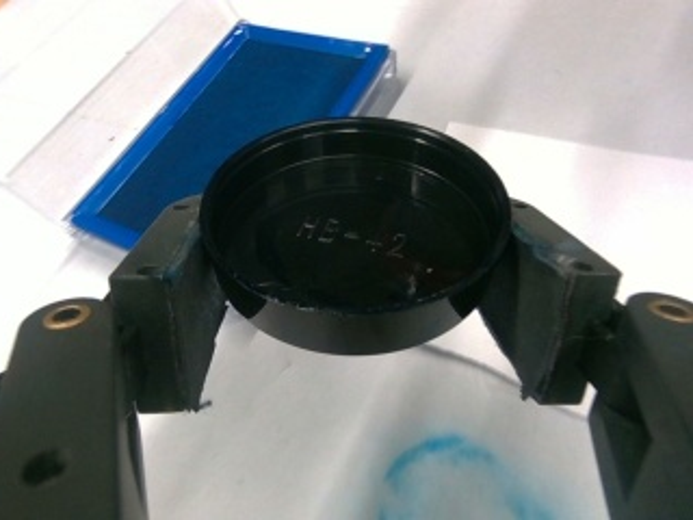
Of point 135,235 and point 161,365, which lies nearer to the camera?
Point 161,365

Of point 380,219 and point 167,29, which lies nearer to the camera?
Point 380,219

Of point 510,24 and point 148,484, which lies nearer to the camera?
Point 148,484

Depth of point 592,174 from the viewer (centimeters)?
17.8 cm

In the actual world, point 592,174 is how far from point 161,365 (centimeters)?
16.7 cm

